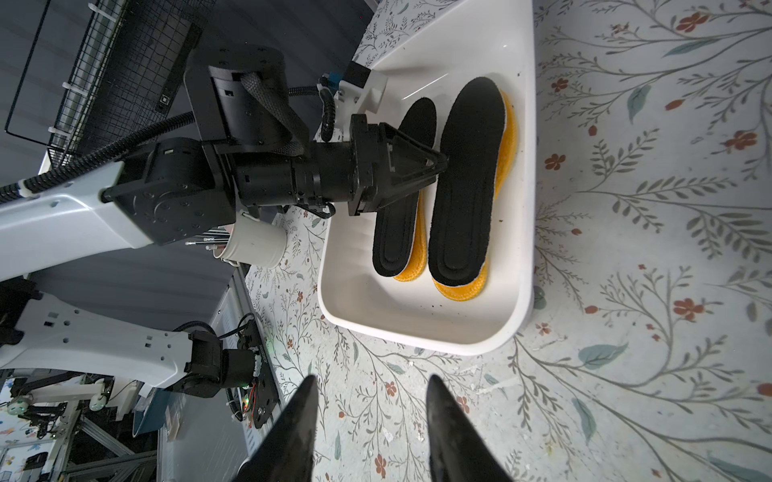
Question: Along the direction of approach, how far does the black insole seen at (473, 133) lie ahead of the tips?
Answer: 25.7 cm

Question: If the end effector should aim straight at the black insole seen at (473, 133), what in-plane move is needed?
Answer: Right 10.8 cm / up 4.9 cm

